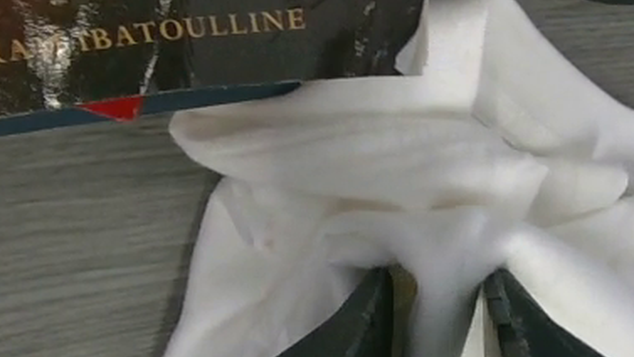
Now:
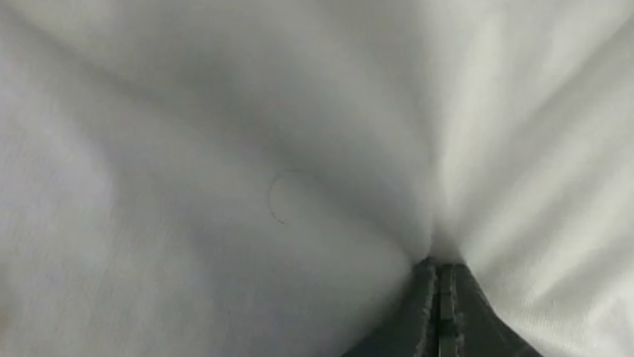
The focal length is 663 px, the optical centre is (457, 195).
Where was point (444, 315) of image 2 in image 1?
on the gripper
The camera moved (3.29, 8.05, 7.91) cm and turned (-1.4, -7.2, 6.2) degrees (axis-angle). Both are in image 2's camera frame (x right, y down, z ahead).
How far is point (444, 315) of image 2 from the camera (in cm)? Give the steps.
In image 1: it moves with the camera, so can't triangulate
Depth by eye ≈ 11.1 cm
